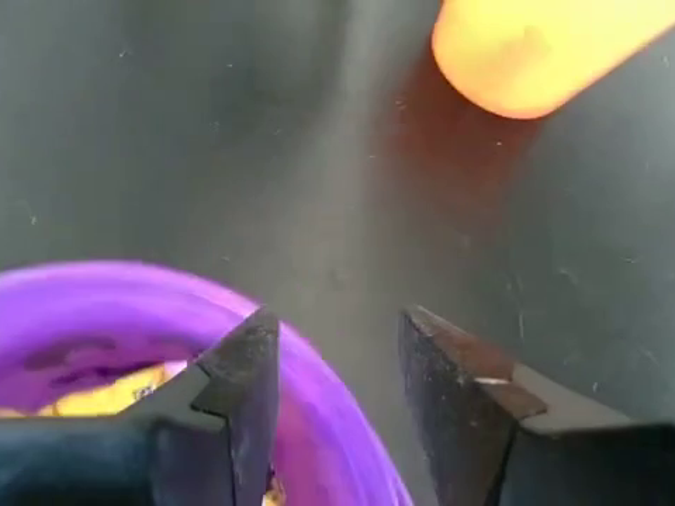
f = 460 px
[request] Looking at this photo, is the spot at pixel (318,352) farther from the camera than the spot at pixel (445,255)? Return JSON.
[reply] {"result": false}
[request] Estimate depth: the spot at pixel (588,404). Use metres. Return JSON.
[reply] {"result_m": 0.065}
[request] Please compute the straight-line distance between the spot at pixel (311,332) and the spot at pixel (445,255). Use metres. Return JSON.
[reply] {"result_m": 0.094}
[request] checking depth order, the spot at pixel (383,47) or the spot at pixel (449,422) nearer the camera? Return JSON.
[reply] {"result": "spot at pixel (449,422)"}
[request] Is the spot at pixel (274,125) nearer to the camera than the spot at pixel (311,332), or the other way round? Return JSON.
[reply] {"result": "spot at pixel (311,332)"}
